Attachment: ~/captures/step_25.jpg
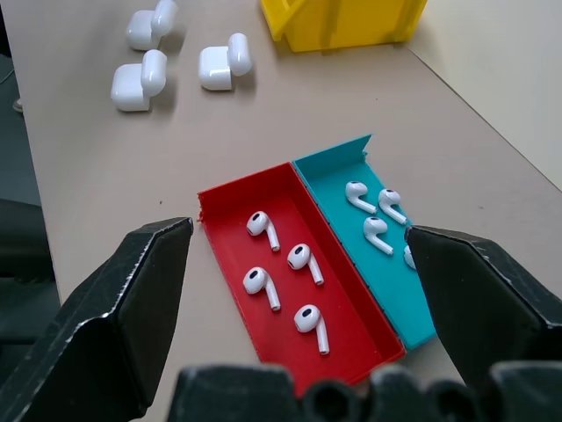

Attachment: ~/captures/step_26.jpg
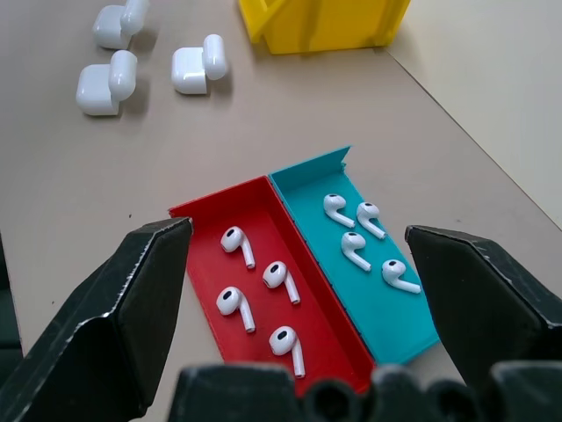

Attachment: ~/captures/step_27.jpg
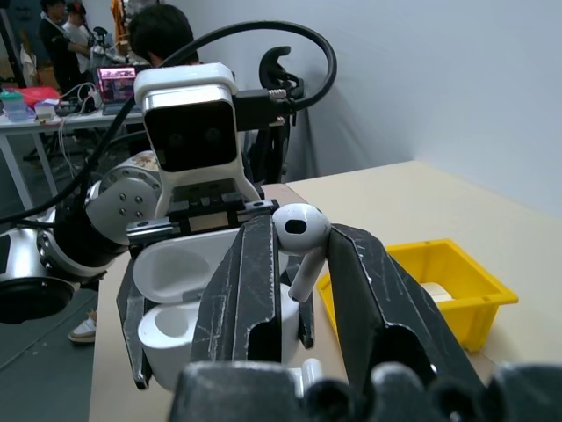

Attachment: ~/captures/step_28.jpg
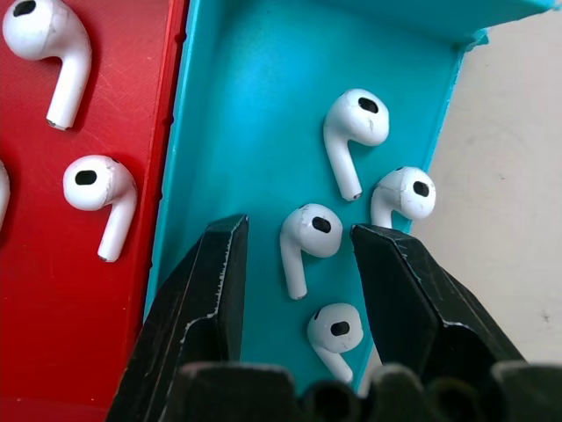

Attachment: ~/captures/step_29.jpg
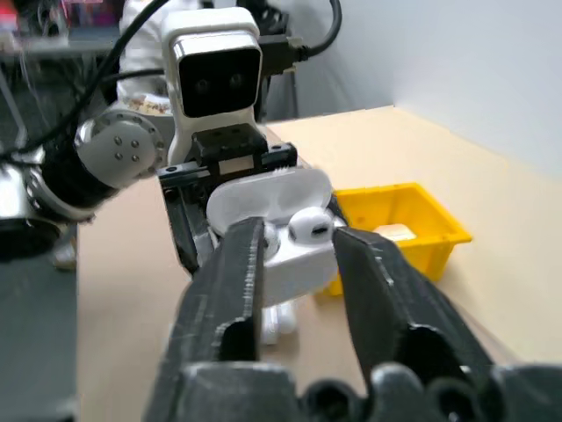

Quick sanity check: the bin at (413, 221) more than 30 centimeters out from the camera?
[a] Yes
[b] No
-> a
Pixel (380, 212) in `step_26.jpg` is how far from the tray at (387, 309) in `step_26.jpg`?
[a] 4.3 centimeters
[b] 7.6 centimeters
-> b
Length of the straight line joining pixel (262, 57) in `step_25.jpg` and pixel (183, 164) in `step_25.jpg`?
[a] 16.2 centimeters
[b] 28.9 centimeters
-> a
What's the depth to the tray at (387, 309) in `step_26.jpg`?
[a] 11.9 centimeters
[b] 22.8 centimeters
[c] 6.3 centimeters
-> b
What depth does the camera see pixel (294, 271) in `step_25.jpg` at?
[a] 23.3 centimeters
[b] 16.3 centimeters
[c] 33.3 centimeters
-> a
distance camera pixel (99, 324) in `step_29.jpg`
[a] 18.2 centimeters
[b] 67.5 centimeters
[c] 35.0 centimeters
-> c
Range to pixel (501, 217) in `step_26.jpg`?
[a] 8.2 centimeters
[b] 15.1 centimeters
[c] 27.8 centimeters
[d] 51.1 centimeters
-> c
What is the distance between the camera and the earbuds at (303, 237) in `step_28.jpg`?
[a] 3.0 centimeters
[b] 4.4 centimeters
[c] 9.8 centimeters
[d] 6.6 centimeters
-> c
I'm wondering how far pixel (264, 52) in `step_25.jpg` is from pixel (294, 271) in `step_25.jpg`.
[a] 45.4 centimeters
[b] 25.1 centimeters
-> b
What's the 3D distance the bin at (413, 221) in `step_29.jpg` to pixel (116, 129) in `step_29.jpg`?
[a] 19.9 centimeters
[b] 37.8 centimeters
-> b
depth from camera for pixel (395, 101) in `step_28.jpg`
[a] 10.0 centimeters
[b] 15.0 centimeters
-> a
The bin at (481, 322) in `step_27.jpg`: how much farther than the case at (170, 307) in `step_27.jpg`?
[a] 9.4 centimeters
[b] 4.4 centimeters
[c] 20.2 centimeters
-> c
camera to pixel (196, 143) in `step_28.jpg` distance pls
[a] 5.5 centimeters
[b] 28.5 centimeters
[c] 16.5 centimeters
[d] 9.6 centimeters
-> d
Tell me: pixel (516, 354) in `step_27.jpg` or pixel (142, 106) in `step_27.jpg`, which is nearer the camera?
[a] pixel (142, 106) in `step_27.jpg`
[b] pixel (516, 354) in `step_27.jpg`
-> a
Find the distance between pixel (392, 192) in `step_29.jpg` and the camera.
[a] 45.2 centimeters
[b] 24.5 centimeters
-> a
